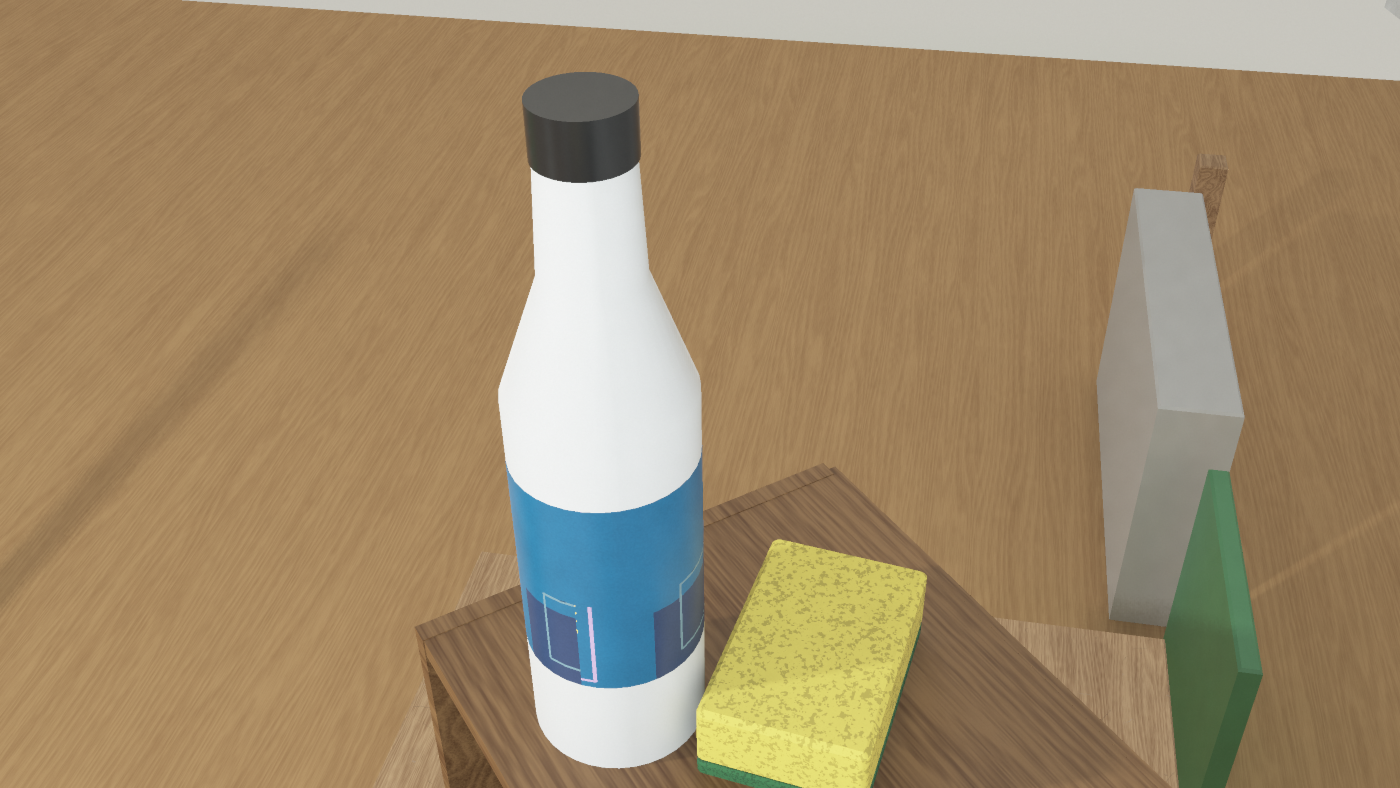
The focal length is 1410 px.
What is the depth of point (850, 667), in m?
0.469
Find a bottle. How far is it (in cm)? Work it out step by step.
Position in the image: (603, 445)
Edge pixels: (501, 423), (701, 416)
Span in the image = √((701 - 501)² + (423 - 416)²) = 200 px
Real span ≈ 5.8 cm
Distance from the camera = focal length × real span / span in the image = 1410 × 5.8 / 200 = 40.9 cm
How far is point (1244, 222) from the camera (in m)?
3.509
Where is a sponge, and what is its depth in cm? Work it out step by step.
Position in the image: (811, 671)
Edge pixels: (725, 646), (899, 699)
Span in the image = √((899 - 725)² + (699 - 646)²) = 182 px
Real span ≈ 6.1 cm
Distance from the camera = focal length × real span / span in the image = 1410 × 6.1 / 182 = 47.3 cm
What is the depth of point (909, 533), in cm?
261.0
